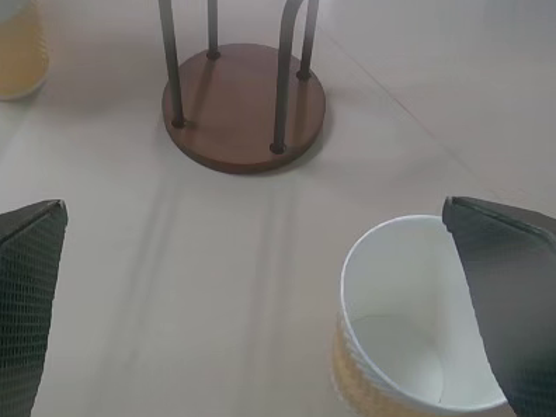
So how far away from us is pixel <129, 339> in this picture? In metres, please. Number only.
0.273
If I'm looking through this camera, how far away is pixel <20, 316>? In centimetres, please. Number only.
7.6
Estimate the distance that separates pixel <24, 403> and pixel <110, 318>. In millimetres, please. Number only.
206
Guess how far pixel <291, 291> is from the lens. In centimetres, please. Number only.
29.6
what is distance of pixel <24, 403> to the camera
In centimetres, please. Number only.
7.8
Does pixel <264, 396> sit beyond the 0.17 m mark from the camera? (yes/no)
yes
